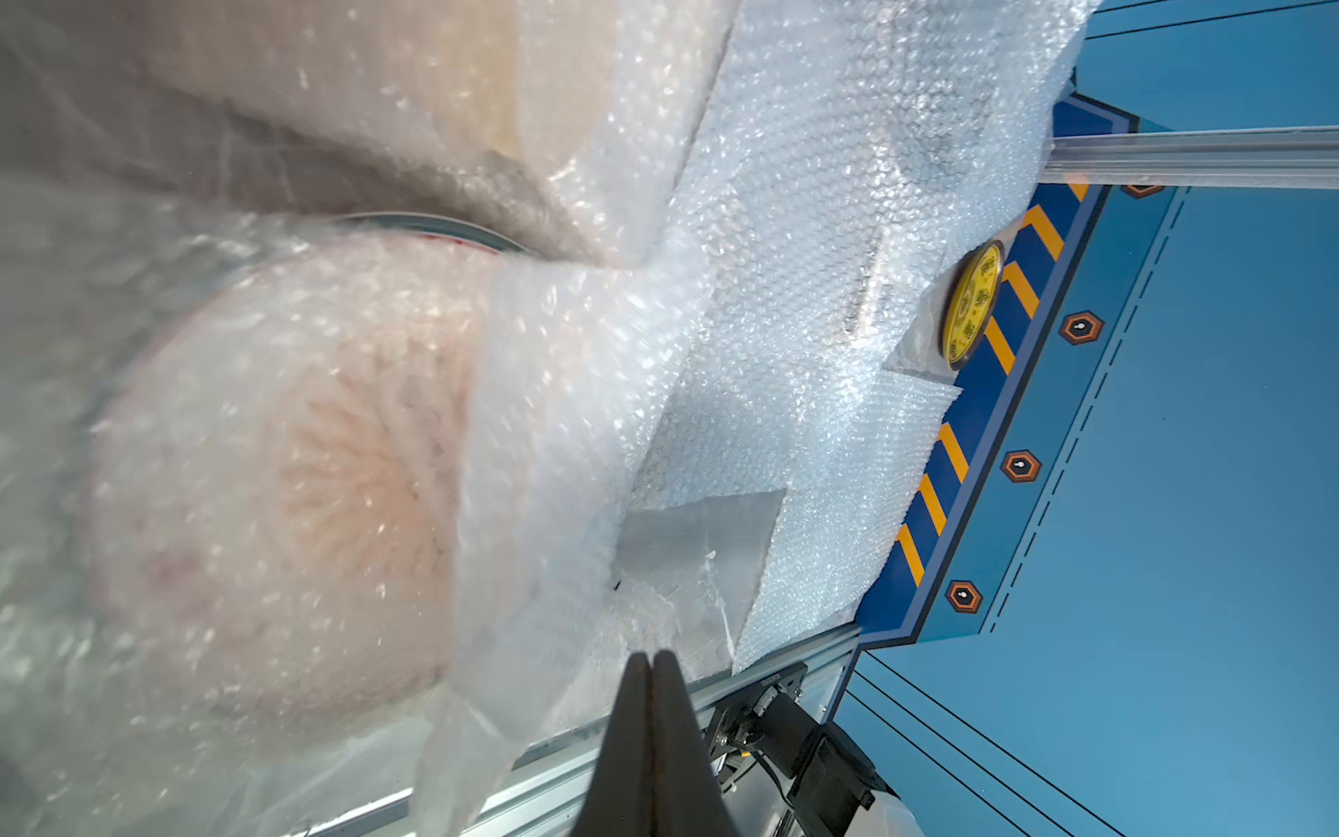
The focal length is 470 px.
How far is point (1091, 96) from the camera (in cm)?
58.4
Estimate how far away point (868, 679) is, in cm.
75.6
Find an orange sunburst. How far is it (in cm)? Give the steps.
Position in the image: (290, 471)
Endpoints: (247, 711), (312, 249)
Size in the image = sqrt((312 - 247)**2 + (711 - 249)**2) = 467 px
Actual size ~ 16.3 cm
Depth = focal length * actual size / size in the image = 470 * 16.3 / 467 = 16.4 cm
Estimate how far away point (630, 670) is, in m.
0.087
